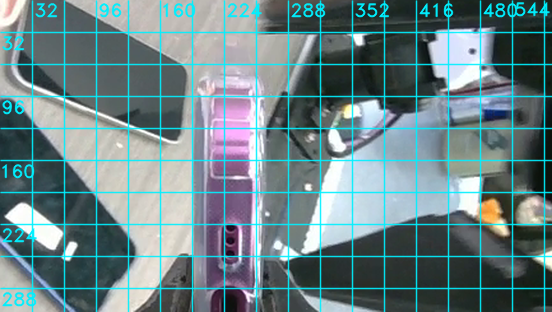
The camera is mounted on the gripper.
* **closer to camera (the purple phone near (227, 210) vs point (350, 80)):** The purple phone near (227, 210)
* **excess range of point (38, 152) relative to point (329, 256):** 6 in
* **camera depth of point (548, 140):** 7 in
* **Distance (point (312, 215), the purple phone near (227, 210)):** 21 in
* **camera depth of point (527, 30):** 7 in
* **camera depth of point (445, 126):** 39 in
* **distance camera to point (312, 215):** 24 in
